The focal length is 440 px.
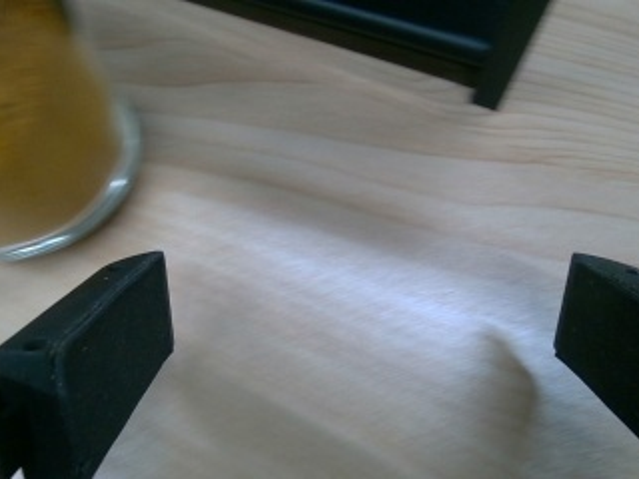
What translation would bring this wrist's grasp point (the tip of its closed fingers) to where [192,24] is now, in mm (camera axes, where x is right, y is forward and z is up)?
(-48, 16, 70)

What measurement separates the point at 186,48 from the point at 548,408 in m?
0.126

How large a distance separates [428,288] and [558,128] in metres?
0.056

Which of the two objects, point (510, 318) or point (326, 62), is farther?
point (326, 62)

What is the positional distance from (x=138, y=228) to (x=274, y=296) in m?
0.035

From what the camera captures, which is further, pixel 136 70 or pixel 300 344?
pixel 136 70

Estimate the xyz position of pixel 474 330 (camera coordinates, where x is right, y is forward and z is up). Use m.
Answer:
(0.031, 0.087, -0.018)

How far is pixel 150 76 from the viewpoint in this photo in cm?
11.9

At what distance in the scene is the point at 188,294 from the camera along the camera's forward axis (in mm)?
91

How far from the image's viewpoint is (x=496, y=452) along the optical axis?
77 mm

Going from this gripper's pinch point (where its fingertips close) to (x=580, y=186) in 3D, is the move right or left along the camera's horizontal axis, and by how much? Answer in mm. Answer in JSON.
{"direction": "right", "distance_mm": 51}

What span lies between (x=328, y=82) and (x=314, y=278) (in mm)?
56

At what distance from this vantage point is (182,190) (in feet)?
0.336

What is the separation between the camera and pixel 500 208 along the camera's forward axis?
3.89 inches

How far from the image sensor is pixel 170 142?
0.357 ft

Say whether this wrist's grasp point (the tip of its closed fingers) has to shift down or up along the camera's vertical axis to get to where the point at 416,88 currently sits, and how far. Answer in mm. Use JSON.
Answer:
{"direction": "up", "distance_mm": 46}

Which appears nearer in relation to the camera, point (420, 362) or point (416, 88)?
point (420, 362)

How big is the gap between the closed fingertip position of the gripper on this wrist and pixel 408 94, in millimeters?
47

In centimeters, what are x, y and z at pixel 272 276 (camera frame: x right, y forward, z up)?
(-1.0, 9.3, -0.8)

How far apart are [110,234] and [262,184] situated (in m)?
0.036

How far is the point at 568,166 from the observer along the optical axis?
0.103 meters

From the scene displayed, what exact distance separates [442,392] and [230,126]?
0.079 m

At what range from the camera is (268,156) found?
0.106 meters

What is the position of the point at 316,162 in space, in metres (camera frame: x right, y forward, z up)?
(-0.001, 0.105, 0.019)

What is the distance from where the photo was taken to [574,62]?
11.8 cm
